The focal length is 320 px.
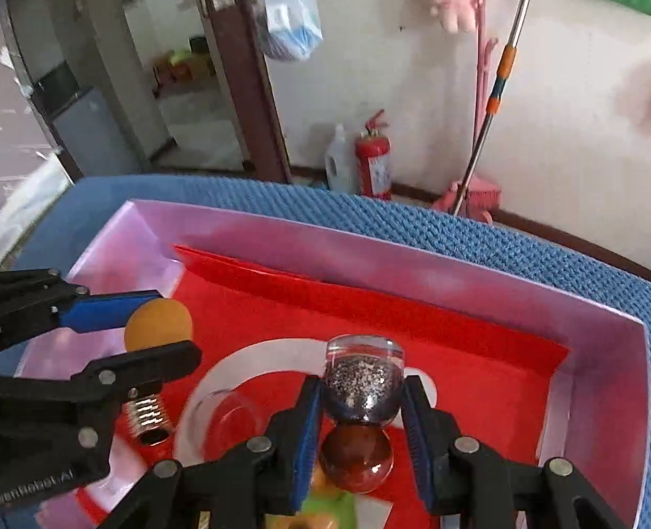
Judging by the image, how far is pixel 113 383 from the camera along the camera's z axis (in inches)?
3.51

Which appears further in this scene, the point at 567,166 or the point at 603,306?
the point at 567,166

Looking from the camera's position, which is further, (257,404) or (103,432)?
(257,404)

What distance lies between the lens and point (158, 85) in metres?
3.637

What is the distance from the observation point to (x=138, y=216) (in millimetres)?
206

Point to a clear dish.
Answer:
(227,419)

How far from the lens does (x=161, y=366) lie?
11.4 centimetres

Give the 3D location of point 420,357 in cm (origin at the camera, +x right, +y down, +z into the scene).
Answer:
(5.0, 4.9, 15.9)

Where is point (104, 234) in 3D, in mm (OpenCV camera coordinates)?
(-153, -26, 183)

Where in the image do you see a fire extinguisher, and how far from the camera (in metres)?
(372, 159), 1.078 metres

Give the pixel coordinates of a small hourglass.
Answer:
(362,386)

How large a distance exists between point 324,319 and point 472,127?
3.278ft

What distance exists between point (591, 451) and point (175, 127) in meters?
3.243

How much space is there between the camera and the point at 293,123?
4.221 ft

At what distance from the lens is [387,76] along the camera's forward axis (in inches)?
36.45

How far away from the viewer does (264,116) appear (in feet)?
1.666

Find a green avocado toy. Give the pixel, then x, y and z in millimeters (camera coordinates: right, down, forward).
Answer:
(310, 528), at (-9, 102, 93)

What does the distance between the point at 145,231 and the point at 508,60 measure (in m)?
0.849

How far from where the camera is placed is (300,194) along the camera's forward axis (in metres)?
0.271

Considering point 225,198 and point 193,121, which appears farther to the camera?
point 193,121

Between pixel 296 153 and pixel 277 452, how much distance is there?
147.0cm
